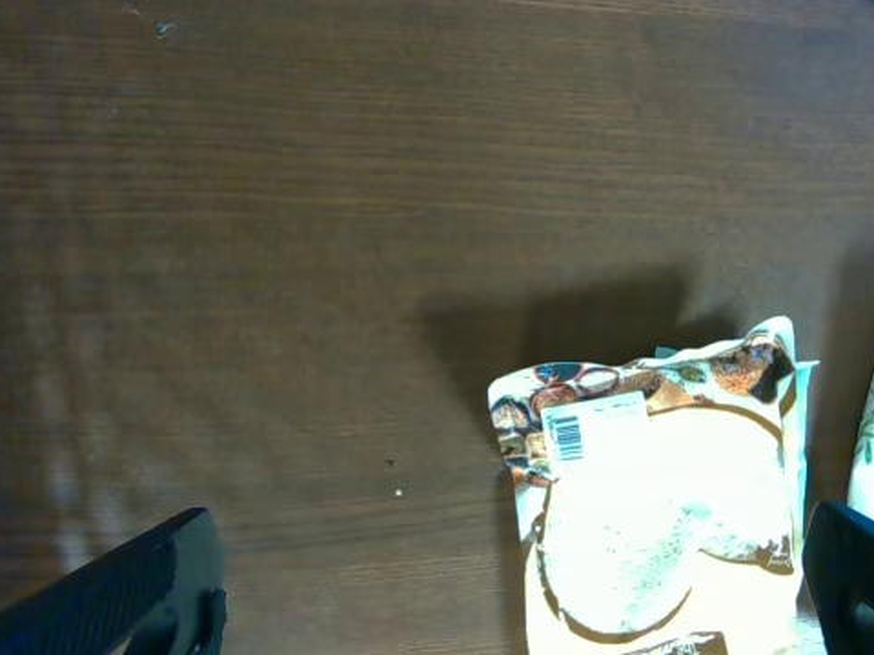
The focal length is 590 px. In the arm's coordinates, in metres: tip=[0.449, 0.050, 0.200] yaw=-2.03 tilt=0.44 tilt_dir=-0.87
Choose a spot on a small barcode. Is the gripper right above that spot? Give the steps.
Small barcode: at (570, 444)
Spot straight below the gripper: (437, 374)
Offset right in the image ≈ 0.060 m
Offset up in the image ≈ -0.029 m
Image right, in the arm's axes = (cos(yaw), sin(yaw)) = (cos(-2.03), sin(-2.03)) = (-0.443, -0.896)
Image up, in the arm's axes = (-sin(yaw), cos(yaw)) = (0.896, -0.443)
Move = offset right × image right + offset up × image up = 0.060 × (-0.443, -0.896) + (-0.029) × (0.896, -0.443) = (-0.053, -0.041) m
Goal = tip + move = (0.449, 0.050) + (-0.053, -0.041) = (0.396, 0.009) m
Length of the move = √((-0.053)² + (-0.041)²) = 0.067 m
Lined up (within 0.02 m)? 0.067 ≥ 0.02, so no
